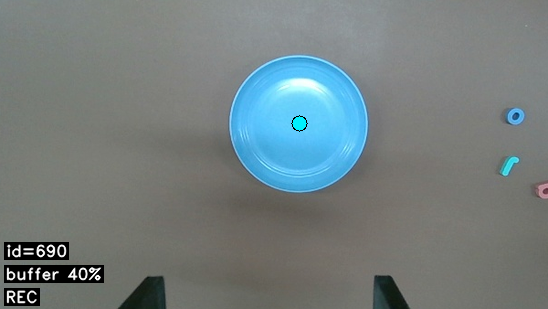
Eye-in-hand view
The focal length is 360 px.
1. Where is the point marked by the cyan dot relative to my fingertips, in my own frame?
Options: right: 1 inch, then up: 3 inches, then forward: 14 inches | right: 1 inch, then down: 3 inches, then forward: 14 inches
right: 1 inch, then up: 3 inches, then forward: 14 inches
